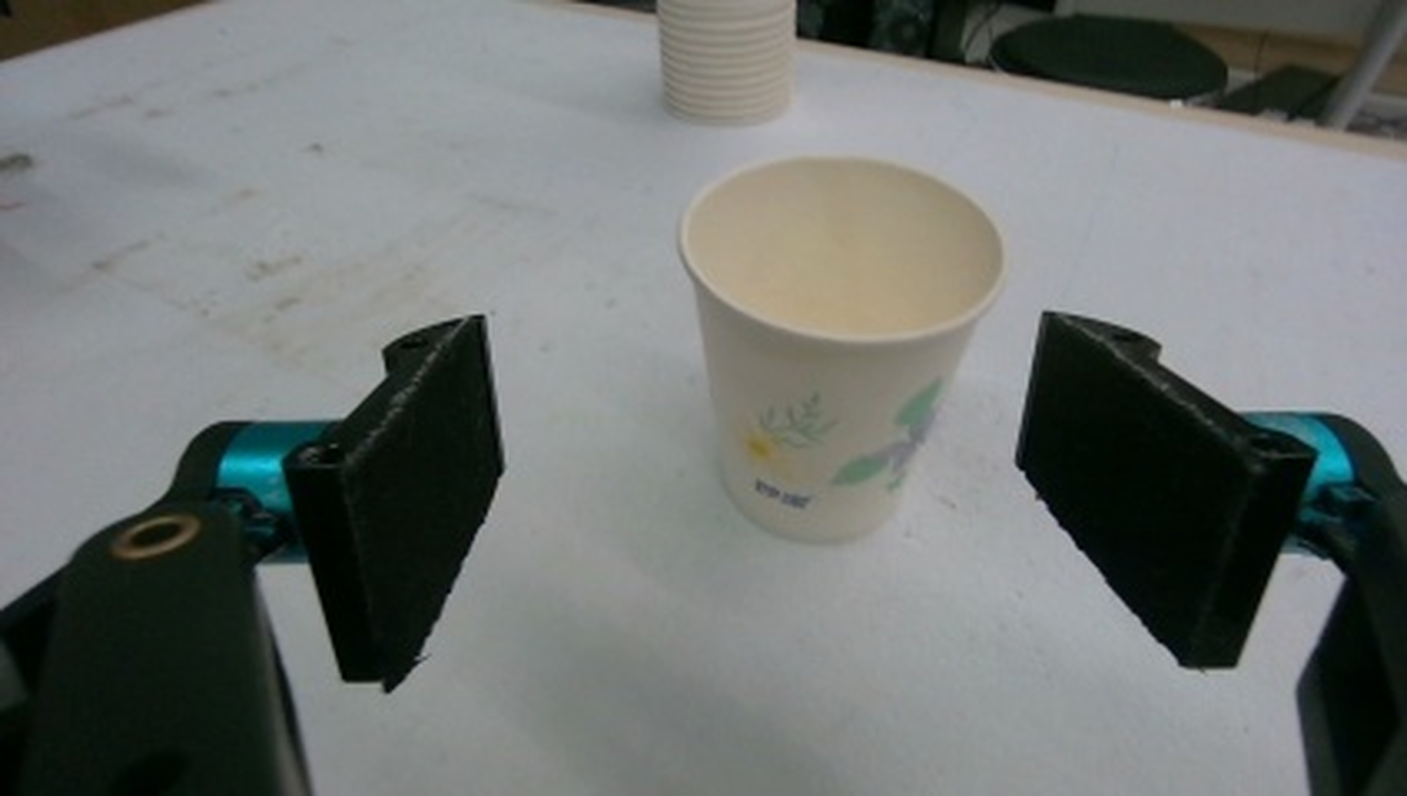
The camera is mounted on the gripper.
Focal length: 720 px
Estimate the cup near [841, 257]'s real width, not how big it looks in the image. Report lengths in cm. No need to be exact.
6 cm
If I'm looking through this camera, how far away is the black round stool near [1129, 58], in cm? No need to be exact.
100 cm
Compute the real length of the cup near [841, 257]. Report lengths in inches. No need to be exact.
4 in
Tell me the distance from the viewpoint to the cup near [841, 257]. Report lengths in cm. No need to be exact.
19 cm
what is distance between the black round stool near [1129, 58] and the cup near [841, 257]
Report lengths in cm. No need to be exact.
107 cm
